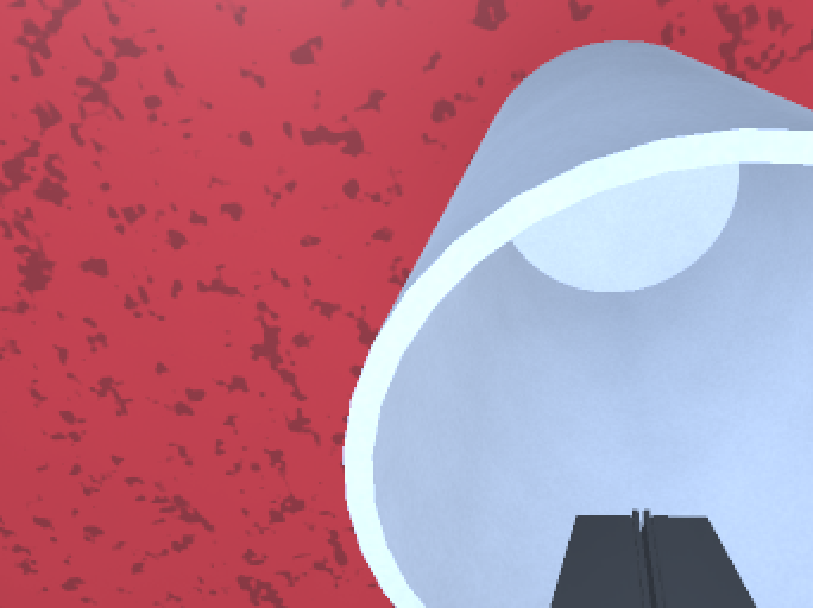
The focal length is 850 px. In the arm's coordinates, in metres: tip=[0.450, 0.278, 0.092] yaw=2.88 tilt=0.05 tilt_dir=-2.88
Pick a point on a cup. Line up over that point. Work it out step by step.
Cup: pixel (719, 371)
Going straight down, the gripper lands at: (584, 262)
Gap right in the picture: about 0.021 m
Gap up in the picture: about -0.007 m
Picture right, in the arm's axes = (cos(yaw), sin(yaw)) = (cos(2.88), sin(2.88)) = (-0.966, 0.259)
Picture up, in the arm's axes = (-sin(yaw), cos(yaw)) = (-0.259, -0.966)
Move = gap right * picture right + gap up * picture up = 0.021 * (-0.966, 0.259) + (-0.007) * (-0.259, -0.966) = (-0.018, 0.012) m
New position = tip + move = (0.450, 0.278) + (-0.018, 0.012) = (0.432, 0.290) m
Length of the move = sqrt((-0.018)^2 + 0.012^2) = 0.022 m
Lined up already (within 0.02 m)? 0.022 >= 0.02, so no
